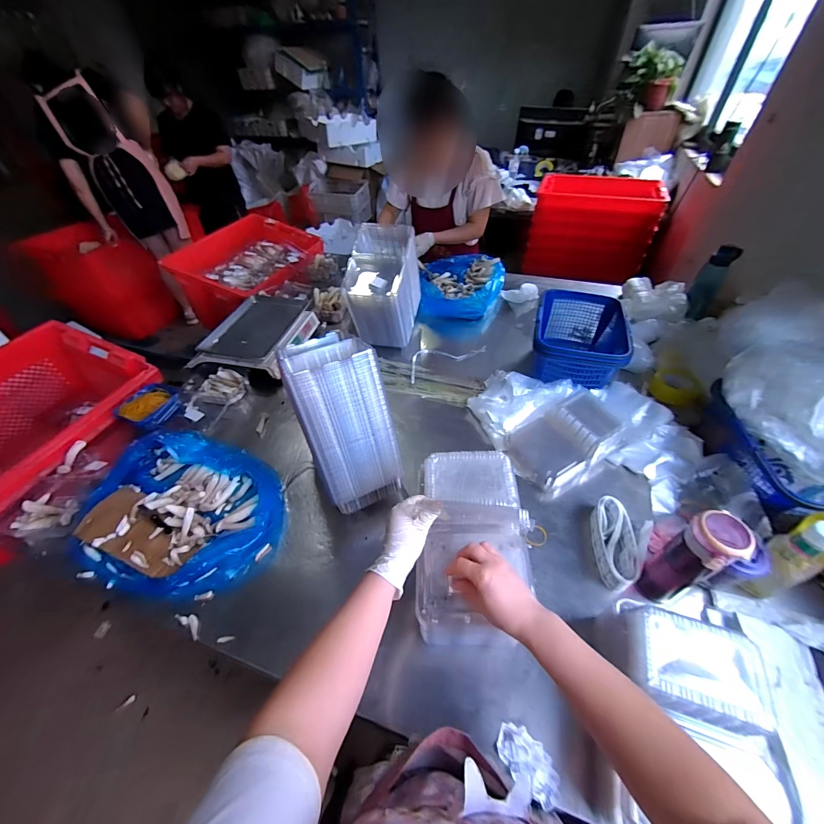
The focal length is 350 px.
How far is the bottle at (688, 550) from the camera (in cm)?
59.0
